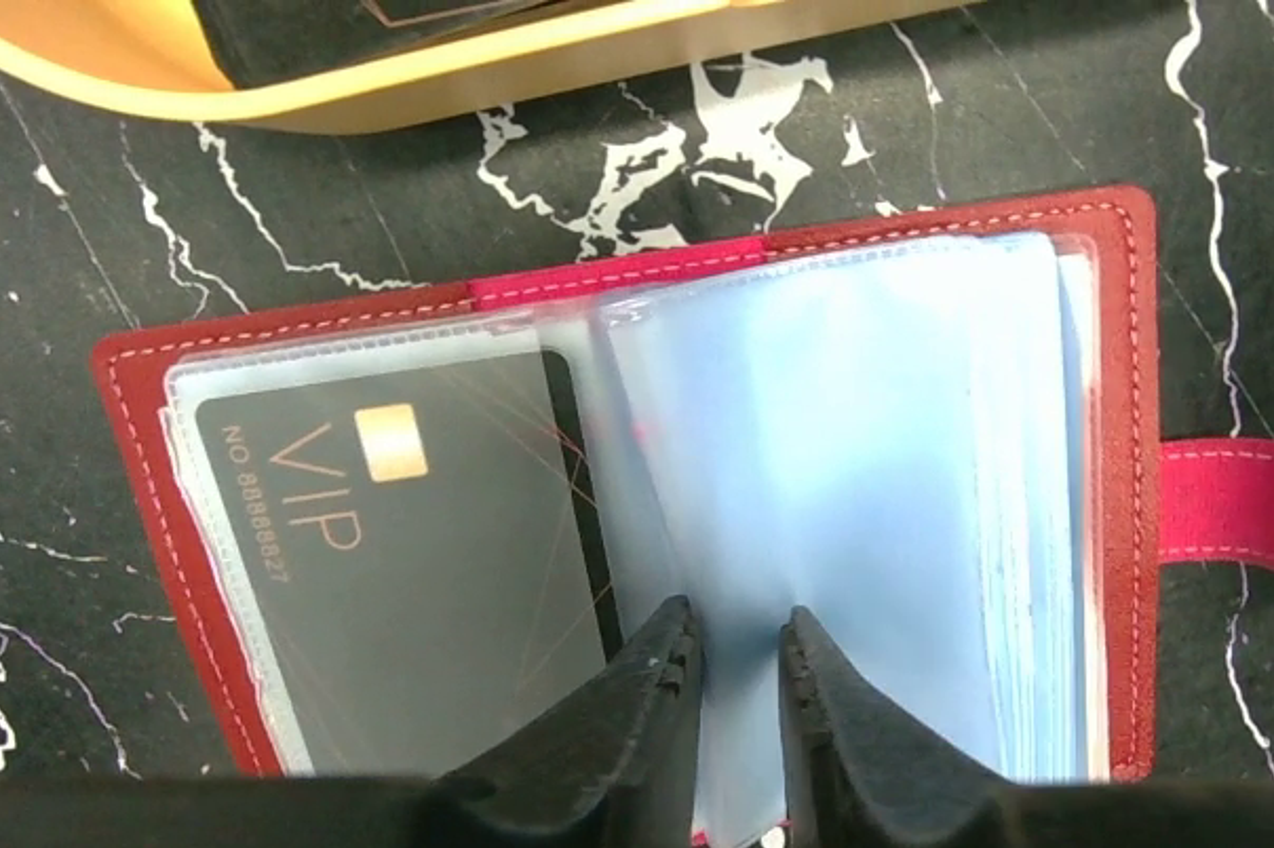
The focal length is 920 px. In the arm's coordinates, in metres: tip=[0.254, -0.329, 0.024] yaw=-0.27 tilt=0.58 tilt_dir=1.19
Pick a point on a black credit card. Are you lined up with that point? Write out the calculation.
Black credit card: at (403, 484)
Going straight down, the gripper lands at: (736, 623)
Offset right in the picture: about -0.049 m
Offset up in the picture: about 0.026 m
Picture right, in the arm's axes = (cos(yaw), sin(yaw)) = (cos(-0.27), sin(-0.27)) = (0.964, -0.267)
Picture up, in the arm's axes = (-sin(yaw), cos(yaw)) = (0.267, 0.964)
Move = offset right * picture right + offset up * picture up = -0.049 * (0.964, -0.267) + 0.026 * (0.267, 0.964) = (-0.040, 0.038) m
Goal = tip + move = (0.254, -0.329) + (-0.040, 0.038) = (0.214, -0.291) m
Distance to move = sqrt((-0.040)^2 + 0.038^2) = 0.055 m
Lined up (within 0.02 m)? 0.055 >= 0.02, so no
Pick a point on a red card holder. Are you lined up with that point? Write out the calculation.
Red card holder: at (1262, 505)
Going straight down, the gripper lands at: (736, 623)
Offset right in the picture: about 0.078 m
Offset up in the picture: about 0.023 m
Picture right, in the arm's axes = (cos(yaw), sin(yaw)) = (cos(-0.27), sin(-0.27)) = (0.964, -0.267)
Picture up, in the arm's axes = (-sin(yaw), cos(yaw)) = (0.267, 0.964)
Move = offset right * picture right + offset up * picture up = 0.078 * (0.964, -0.267) + 0.023 * (0.267, 0.964) = (0.081, 0.001) m
Goal = tip + move = (0.254, -0.329) + (0.081, 0.001) = (0.335, -0.328) m
Distance to move = sqrt(0.081^2 + 0.001^2) = 0.081 m
Lined up (within 0.02 m)? 0.081 >= 0.02, so no
